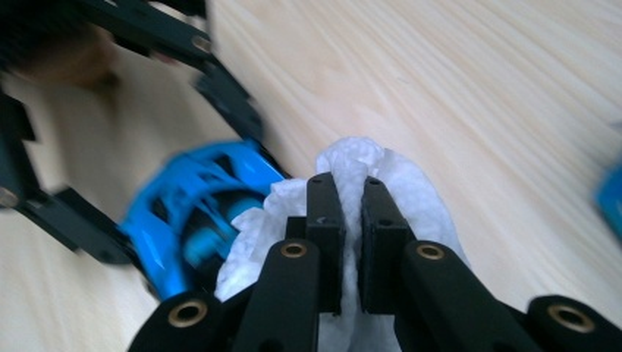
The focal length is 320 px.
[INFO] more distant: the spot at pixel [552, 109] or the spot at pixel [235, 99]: spot at pixel [552, 109]
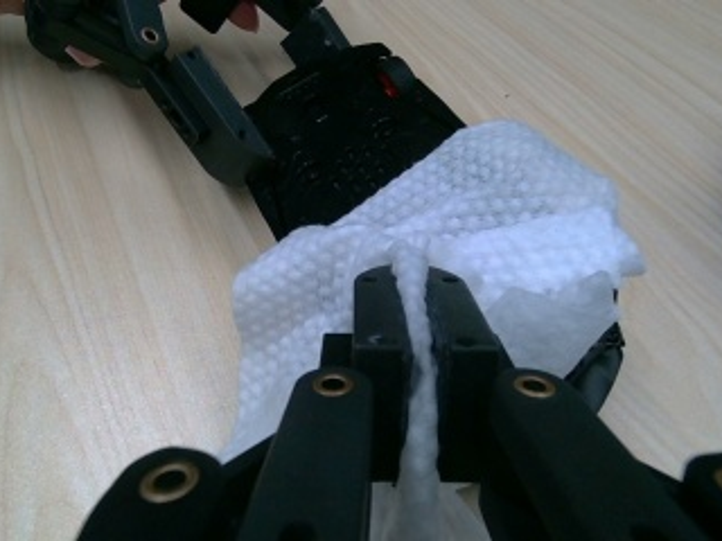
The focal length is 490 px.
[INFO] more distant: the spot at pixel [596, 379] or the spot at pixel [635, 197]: spot at pixel [635, 197]
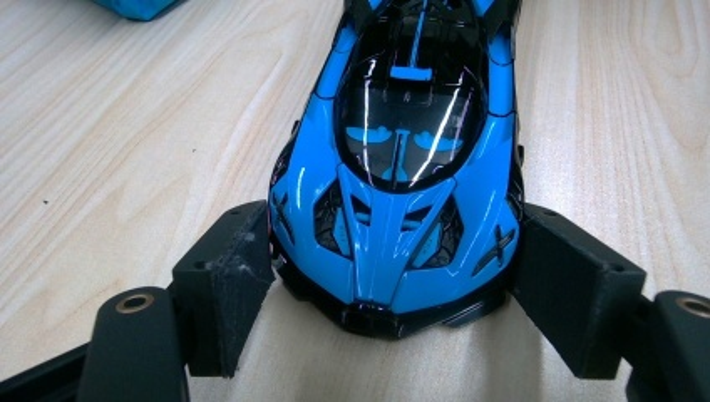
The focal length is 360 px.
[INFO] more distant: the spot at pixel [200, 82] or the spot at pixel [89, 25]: spot at pixel [89, 25]
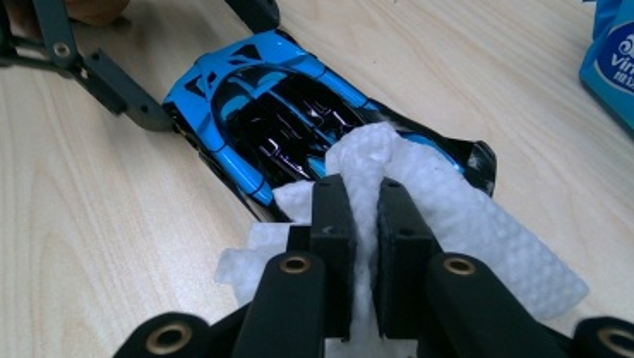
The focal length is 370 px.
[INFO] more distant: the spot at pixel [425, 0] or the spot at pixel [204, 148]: spot at pixel [425, 0]
